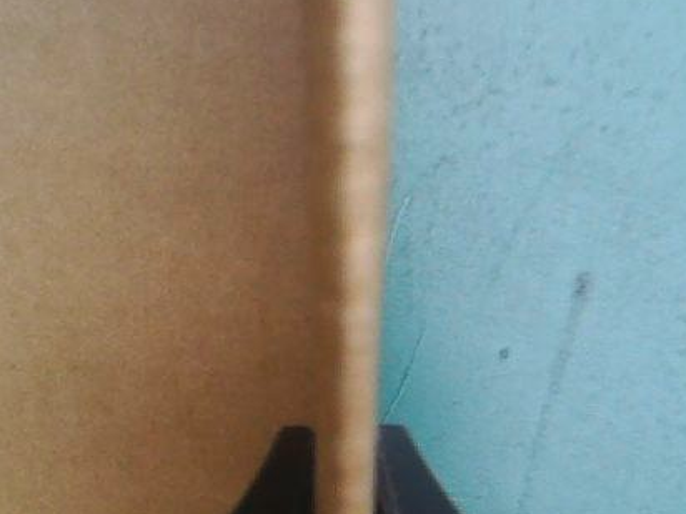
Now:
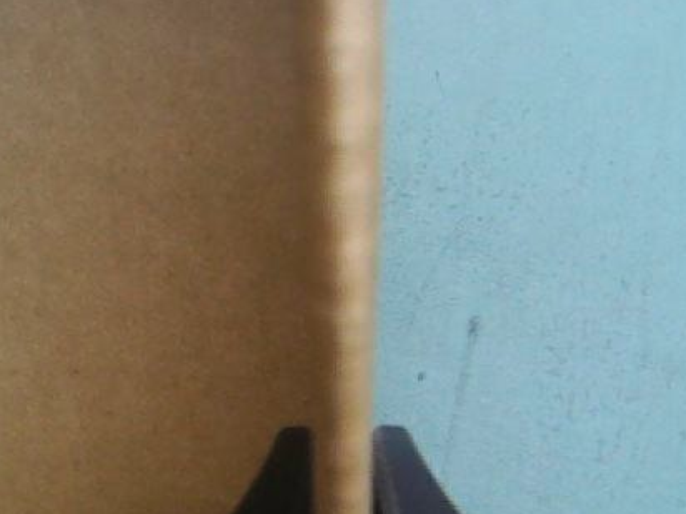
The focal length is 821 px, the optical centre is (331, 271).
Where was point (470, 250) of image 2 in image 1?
[585, 175]
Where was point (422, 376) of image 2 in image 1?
[506, 353]
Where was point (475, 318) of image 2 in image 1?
[585, 275]
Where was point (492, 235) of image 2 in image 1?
[618, 153]
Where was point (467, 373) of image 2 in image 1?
[567, 350]
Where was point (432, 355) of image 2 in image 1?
[521, 323]
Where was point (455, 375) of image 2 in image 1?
[551, 351]
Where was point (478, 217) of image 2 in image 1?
[601, 125]
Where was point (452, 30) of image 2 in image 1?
out of view
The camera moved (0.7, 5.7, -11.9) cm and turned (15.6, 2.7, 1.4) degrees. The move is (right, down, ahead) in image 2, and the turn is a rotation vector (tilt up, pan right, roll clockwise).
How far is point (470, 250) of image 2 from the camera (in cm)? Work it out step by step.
Match in image 1: (585, 175)
Lens distortion: small
Corrected for the turn = (585, 175) rotated by (-15.6, -2.7, -1.4) degrees = (544, 394)
Parallax in y = 394 - 250 = 144 px
Pixels from centre = 394 - 271 = 123 px
Depth = (focal length * move down - pixels from centre * move ahead) / parallax = (821 * 5.7 - 123 * (-11.9)) / 144 = (4679.7 - (-1463.7)) / 144 = 6143.4 / 144 = 42.7 cm
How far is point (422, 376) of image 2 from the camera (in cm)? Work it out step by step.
Match in image 1: (506, 353)
Lens distortion: small
Corrected for the turn = (506, 353) rotated by (-15.6, -2.7, -1.4) degrees = (481, 585)
Parallax in y = 585 - 376 = 209 px
Pixels from centre = 585 - 271 = 314 px
Depth = (focal length * move down - pixels from centre * move ahead) / parallax = (821 * 5.7 - 314 * (-11.9)) / 209 = (4679.7 - (-3736.6)) / 209 = 8416.3 / 209 = 40.3 cm
